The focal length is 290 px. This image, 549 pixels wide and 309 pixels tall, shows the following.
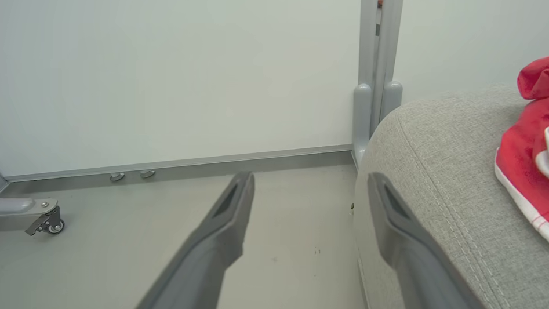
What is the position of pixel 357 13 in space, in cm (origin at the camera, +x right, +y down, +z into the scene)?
(15.4, -26.1, 51.0)

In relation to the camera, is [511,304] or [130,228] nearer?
[511,304]

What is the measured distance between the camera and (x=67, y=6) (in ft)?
1.707

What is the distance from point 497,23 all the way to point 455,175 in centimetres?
48.5

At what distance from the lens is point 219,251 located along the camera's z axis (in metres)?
0.081

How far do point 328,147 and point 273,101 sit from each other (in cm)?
17.9

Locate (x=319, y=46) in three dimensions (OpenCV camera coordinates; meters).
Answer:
(0.089, -0.210, 0.548)

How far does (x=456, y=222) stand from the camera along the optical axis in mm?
189

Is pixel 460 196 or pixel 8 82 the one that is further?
pixel 8 82

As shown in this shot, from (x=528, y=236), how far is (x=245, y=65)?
0.522 metres

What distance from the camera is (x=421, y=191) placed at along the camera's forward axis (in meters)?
0.228

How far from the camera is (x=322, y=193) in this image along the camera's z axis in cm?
66.1

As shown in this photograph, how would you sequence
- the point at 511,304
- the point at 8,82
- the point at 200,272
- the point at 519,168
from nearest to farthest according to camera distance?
the point at 200,272 < the point at 511,304 < the point at 519,168 < the point at 8,82

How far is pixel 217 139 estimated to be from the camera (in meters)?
0.681

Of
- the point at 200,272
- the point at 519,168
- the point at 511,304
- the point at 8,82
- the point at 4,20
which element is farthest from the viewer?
the point at 8,82

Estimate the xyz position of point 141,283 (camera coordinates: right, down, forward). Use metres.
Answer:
(-0.247, 0.242, 0.545)

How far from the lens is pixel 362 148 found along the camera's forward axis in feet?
2.119

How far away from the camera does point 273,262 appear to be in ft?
1.756

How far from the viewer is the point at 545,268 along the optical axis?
5.47 inches

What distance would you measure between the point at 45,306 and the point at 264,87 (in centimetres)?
58.4

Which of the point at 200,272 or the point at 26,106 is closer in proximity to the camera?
the point at 200,272

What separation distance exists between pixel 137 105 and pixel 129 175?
273mm

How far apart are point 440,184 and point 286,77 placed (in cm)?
42.6
